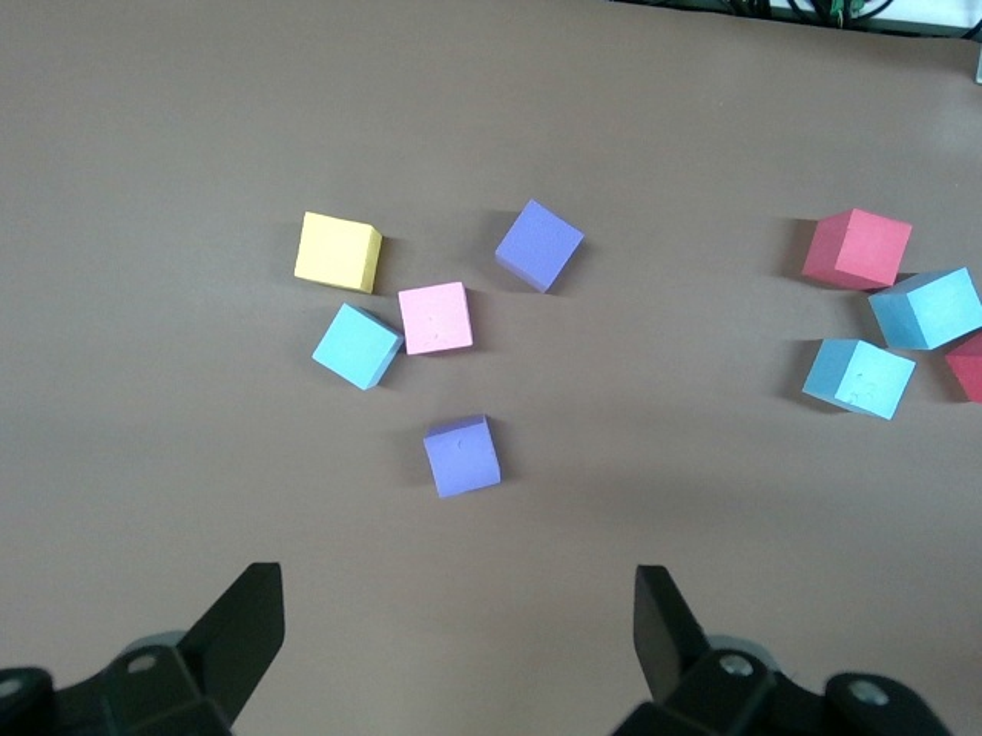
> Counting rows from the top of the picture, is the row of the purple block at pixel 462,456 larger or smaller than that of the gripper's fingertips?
The row number is smaller for the purple block at pixel 462,456.
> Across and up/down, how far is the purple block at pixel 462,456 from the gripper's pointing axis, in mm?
The alignment correction needed for the purple block at pixel 462,456 in the gripper's own frame is 22 mm left and 49 mm down.
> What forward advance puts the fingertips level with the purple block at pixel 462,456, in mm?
The purple block at pixel 462,456 is 393 mm ahead.
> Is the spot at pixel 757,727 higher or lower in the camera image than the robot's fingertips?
In the camera image, the spot at pixel 757,727 appears lower than the robot's fingertips.
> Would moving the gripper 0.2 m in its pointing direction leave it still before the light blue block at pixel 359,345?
yes
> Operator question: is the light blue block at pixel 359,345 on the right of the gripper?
no
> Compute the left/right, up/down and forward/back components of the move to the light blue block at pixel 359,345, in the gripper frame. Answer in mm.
Shift 117 mm left, 55 mm up and 394 mm forward.
